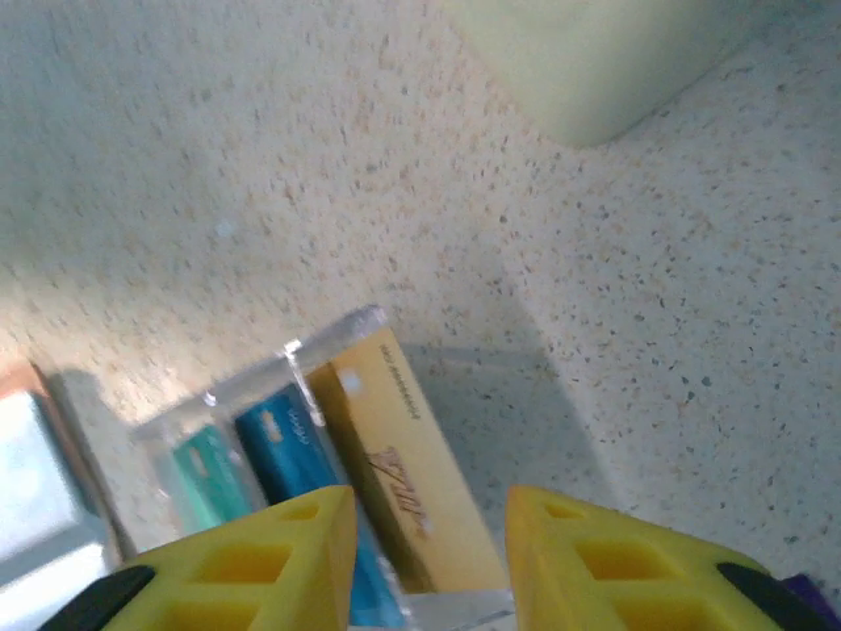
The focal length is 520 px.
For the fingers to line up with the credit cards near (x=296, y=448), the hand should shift four centimetres left.
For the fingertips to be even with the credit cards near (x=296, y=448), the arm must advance seven centimetres.
